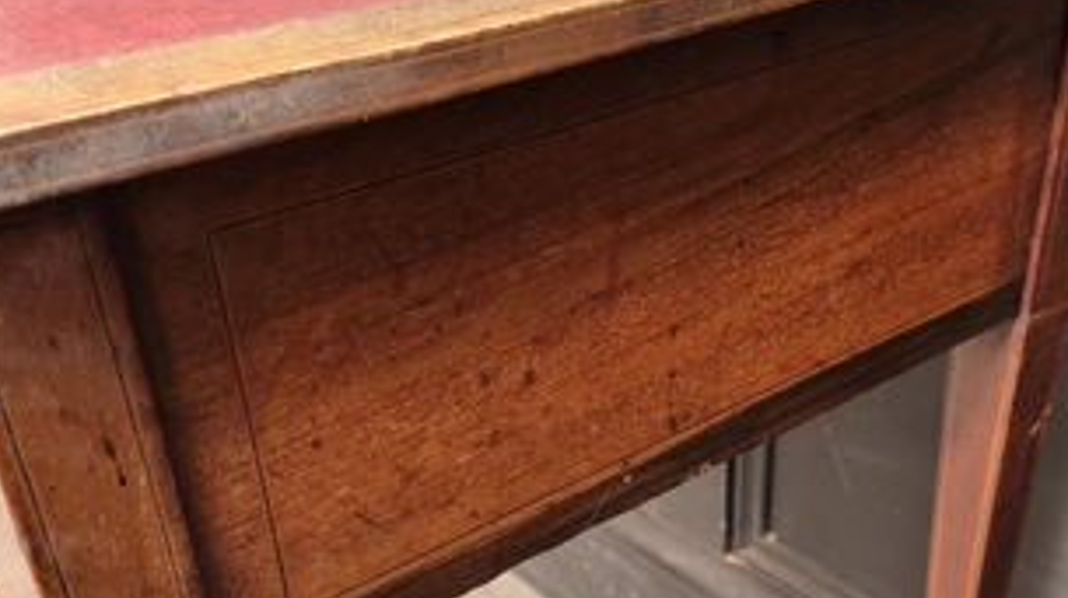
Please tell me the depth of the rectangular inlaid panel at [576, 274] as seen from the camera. 68.5 centimetres.
